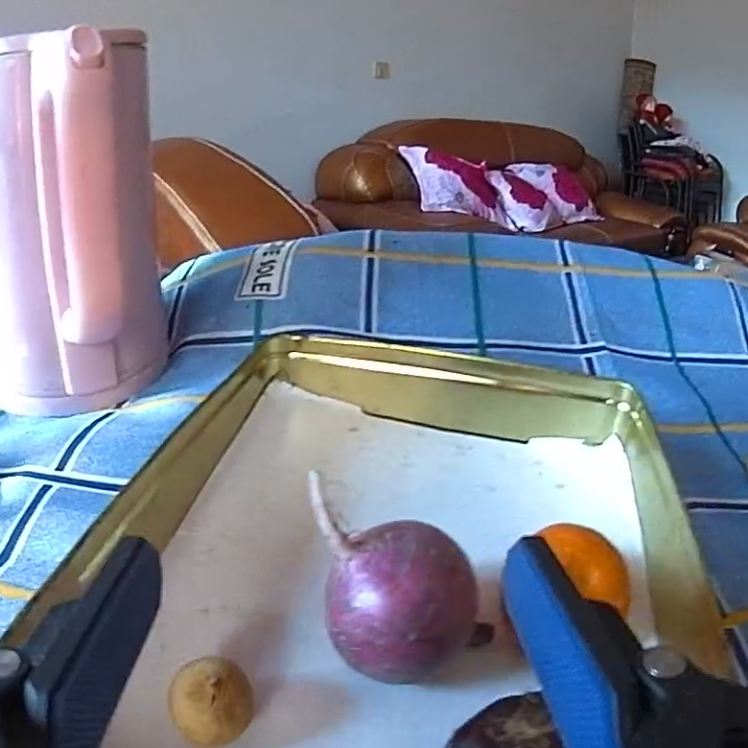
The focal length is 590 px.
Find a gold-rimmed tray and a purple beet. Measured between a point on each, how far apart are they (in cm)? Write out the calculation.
Gold-rimmed tray: at (444, 377), depth: about 29.7 cm
Purple beet: at (403, 614), depth: about 15.4 cm
Offset across the image: about 8.0 cm
Depth offset = 29.7 - 15.4 = 14.3 cm
Distance = sqrt(offset across the image^2 + depth offset^2) = sqrt(8.0^2 + 14.3^2) = 16.4 cm
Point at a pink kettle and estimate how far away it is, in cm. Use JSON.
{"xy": [56, 219], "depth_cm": 26.4}
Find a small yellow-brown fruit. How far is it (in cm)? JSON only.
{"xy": [211, 700], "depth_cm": 15.4}
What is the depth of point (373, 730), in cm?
15.9
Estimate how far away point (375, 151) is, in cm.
252.4
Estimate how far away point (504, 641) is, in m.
0.188
